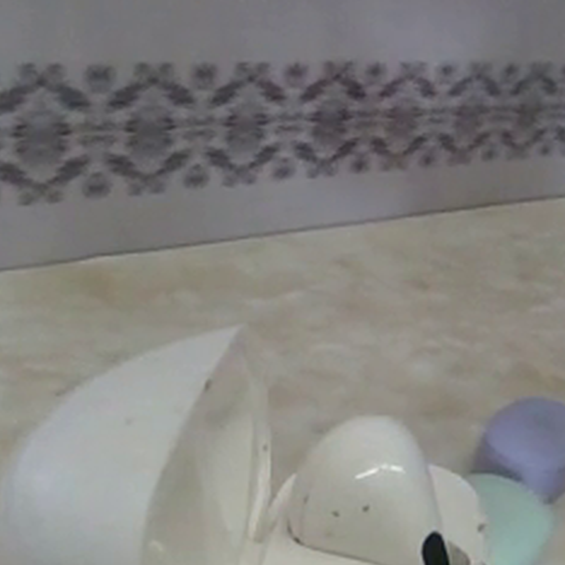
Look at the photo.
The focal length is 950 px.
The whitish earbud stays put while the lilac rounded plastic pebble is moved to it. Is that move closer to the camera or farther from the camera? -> closer
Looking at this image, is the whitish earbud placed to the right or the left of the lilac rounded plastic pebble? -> left
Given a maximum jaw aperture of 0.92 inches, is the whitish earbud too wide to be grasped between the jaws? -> no
